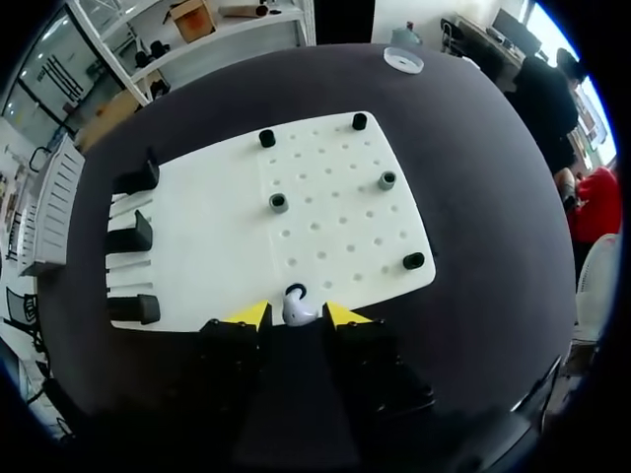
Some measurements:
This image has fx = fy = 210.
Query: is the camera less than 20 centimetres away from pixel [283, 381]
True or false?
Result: true
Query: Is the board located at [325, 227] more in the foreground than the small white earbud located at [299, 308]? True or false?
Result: false
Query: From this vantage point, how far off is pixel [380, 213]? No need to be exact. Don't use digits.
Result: fourteen centimetres
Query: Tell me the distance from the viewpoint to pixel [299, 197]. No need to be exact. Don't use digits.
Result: fifteen centimetres
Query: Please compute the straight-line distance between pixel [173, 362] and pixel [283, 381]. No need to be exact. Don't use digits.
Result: nine centimetres
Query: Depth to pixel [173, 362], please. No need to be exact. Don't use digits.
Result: twelve centimetres
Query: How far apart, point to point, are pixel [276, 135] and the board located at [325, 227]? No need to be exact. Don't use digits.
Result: nine centimetres
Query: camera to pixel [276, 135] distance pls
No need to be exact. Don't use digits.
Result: seventeen centimetres
